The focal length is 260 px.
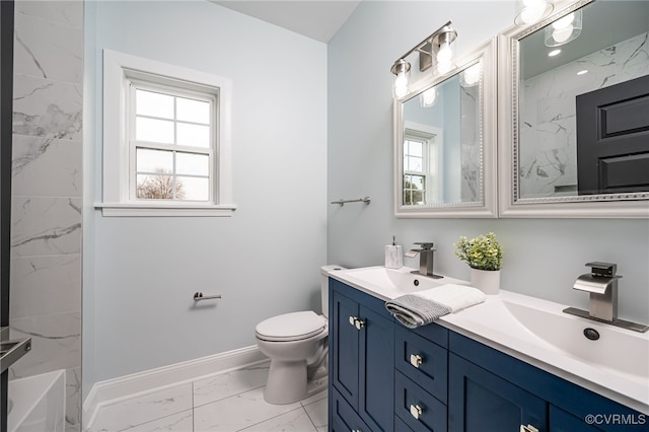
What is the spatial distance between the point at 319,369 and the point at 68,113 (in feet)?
6.98

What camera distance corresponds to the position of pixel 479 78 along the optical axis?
3.63ft

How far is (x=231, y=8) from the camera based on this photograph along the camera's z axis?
1948mm

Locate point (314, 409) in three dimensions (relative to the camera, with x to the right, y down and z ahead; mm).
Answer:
(-58, 1169, 1580)

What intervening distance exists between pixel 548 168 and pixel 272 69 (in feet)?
6.49

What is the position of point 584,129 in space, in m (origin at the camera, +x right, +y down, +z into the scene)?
(0.82, -0.27, 0.83)

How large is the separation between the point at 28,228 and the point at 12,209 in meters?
0.10

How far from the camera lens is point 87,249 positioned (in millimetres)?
1413

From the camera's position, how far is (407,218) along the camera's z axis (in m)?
1.48

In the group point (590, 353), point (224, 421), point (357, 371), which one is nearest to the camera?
point (590, 353)

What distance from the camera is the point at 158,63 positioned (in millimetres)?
1738

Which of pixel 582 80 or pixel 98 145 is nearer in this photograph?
pixel 582 80

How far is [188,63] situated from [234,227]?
120 cm

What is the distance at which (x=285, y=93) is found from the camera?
216cm

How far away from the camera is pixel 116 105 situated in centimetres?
162

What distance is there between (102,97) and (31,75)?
389 mm

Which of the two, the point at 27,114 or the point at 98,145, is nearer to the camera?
the point at 27,114

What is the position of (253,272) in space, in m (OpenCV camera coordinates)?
(-0.56, 0.44, 2.04)

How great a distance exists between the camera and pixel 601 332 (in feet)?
2.24

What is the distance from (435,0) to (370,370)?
174cm

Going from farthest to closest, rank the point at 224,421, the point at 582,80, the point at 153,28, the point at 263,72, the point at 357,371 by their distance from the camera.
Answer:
the point at 263,72 → the point at 153,28 → the point at 224,421 → the point at 357,371 → the point at 582,80

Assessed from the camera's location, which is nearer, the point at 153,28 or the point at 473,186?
the point at 473,186

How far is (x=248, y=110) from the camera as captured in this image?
2.02m
